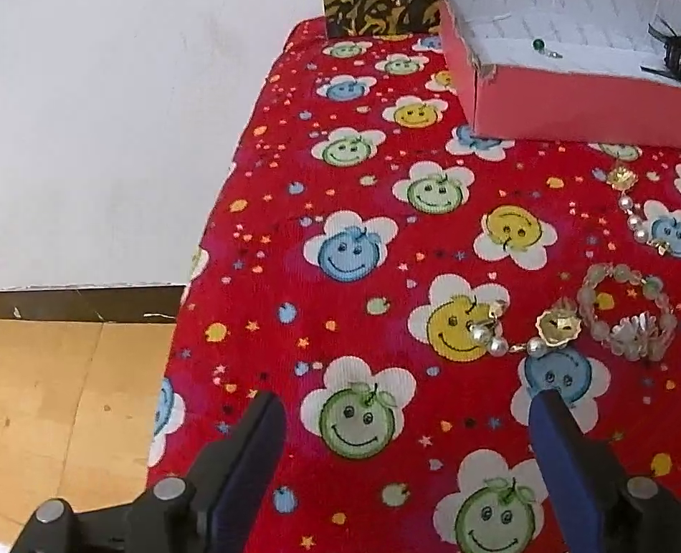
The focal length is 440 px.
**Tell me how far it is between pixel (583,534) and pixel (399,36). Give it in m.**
About 0.379m

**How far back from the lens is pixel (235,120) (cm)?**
About 48.5cm

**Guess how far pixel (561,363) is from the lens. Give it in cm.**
About 14.6cm

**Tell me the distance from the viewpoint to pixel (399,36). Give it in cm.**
About 34.0cm

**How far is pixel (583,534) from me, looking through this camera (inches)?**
About 2.4in

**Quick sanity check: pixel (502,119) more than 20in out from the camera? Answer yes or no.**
No

